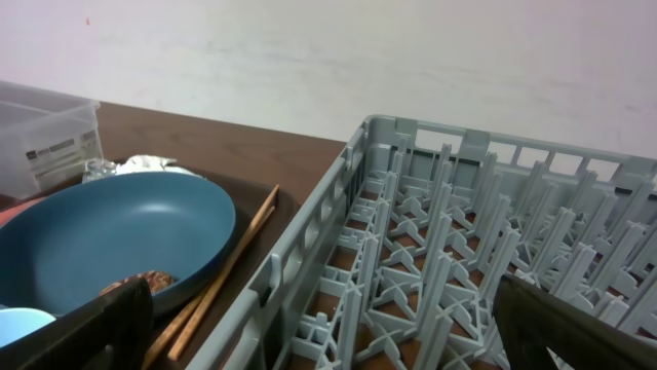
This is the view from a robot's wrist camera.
Which direction in the picture, right or left, would the light-blue cup located at (x=22, y=320) travel if it were pushed directly away from the gripper? -> Left.
If you swept your gaze across the photo from one side edge to the other, which edge, right or left, should you start from to reach the light-blue cup located at (x=22, y=320) as early as possible? -> Left.
With x growing to the right, is centre_x minus the foil wrapper located at (x=136, y=162)'s x less than zero? -> No.
